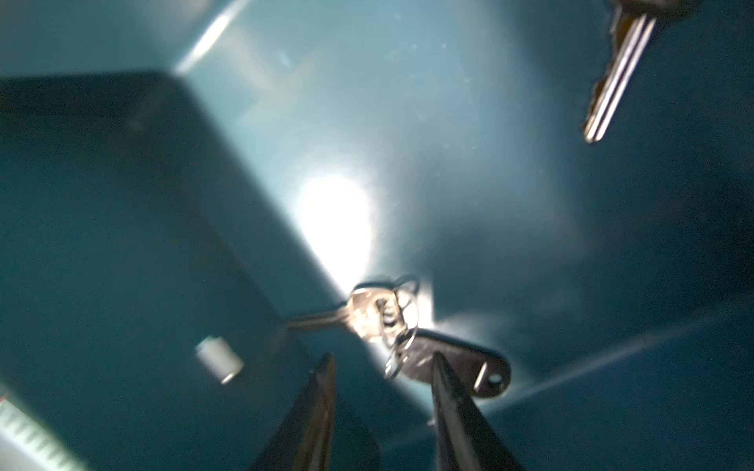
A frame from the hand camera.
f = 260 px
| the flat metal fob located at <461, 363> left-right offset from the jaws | right 3.7 cm |
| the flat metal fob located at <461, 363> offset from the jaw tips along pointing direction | 1.5 cm |
